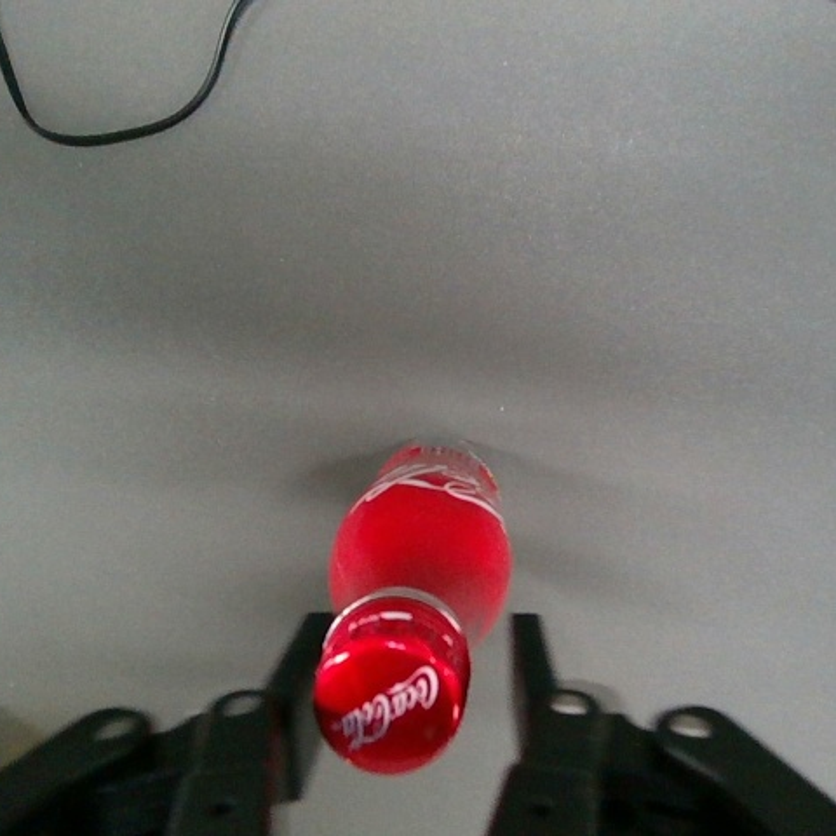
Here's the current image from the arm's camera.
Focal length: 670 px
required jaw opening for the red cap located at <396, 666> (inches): 1.0
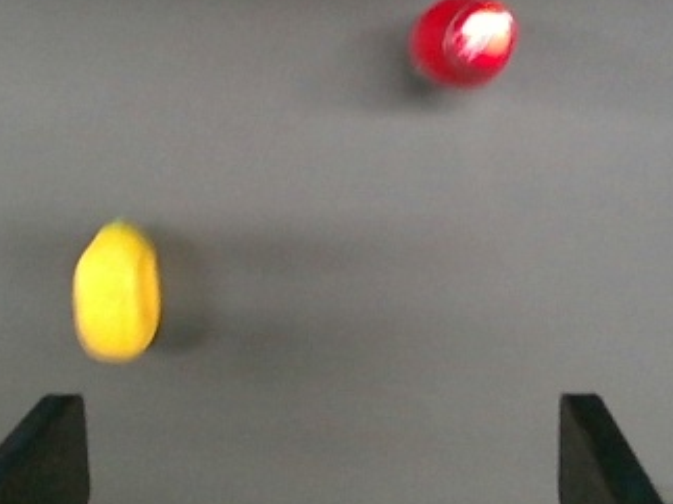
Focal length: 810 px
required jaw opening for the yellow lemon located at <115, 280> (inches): 2.1
